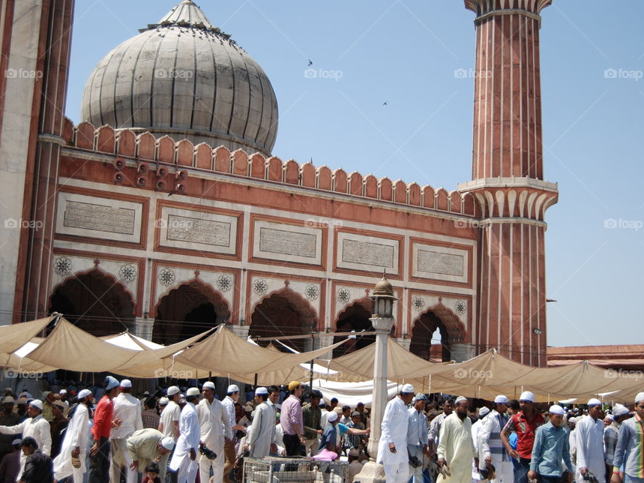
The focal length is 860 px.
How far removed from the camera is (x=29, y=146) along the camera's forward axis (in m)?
14.9

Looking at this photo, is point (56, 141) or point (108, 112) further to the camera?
point (108, 112)

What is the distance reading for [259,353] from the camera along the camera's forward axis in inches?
446

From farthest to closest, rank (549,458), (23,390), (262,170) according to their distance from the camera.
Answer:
(262,170) → (23,390) → (549,458)

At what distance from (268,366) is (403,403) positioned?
12.5ft

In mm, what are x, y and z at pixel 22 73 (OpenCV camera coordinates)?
(-5288, -2955, 15007)

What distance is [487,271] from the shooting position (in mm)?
20579

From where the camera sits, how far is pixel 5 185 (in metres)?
14.5

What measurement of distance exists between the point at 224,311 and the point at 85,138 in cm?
442

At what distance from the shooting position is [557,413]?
720 centimetres

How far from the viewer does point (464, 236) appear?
20727 mm

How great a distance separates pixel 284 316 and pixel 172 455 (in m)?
12.9

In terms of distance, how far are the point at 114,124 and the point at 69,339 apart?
11664mm

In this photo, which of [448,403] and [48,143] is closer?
[448,403]

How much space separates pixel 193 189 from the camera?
1737 centimetres

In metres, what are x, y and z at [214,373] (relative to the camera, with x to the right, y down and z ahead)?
(-1.52, 1.87, 12.08)

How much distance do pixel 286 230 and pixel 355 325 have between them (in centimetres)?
561

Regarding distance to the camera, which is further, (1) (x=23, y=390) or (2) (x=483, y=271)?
(2) (x=483, y=271)

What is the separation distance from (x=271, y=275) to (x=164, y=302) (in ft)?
9.94

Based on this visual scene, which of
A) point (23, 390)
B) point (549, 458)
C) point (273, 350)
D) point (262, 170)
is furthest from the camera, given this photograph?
point (262, 170)

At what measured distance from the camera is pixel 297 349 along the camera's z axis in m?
20.1

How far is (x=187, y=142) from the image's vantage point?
57.6 feet

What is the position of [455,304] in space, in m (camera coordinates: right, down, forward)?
(3.17, 1.49, 20.39)
